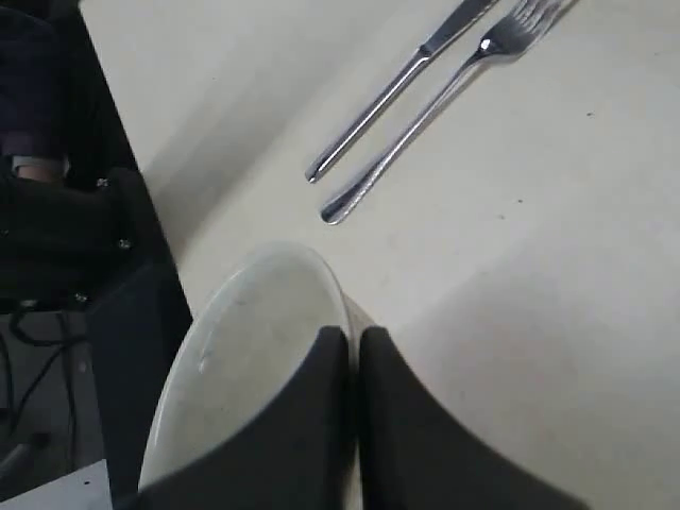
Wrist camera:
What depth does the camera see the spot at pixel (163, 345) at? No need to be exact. Approx. 43 cm
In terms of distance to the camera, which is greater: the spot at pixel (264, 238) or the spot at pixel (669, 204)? The spot at pixel (264, 238)
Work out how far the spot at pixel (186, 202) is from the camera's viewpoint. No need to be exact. Approx. 44 cm
